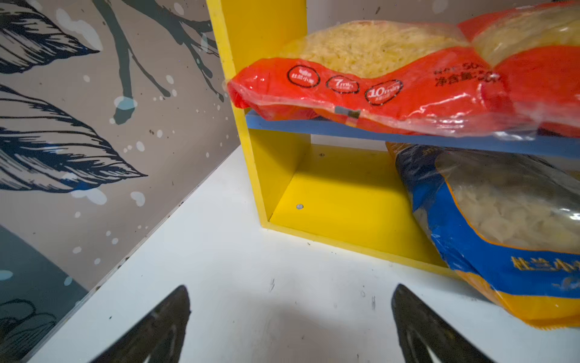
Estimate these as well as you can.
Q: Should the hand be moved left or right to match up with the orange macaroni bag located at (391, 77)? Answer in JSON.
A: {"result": "right"}
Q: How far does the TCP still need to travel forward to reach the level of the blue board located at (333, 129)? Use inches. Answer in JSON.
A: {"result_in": 3.6}
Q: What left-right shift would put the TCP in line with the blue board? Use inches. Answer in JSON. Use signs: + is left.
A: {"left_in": -1.4}
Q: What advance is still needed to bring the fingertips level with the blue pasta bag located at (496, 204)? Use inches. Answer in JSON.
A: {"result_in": 3.4}
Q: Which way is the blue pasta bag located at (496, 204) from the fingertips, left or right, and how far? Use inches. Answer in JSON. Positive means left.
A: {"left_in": -7.3}
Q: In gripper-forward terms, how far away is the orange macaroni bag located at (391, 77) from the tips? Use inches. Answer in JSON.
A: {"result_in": 3.1}
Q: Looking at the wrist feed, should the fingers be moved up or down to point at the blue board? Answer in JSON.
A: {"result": "up"}
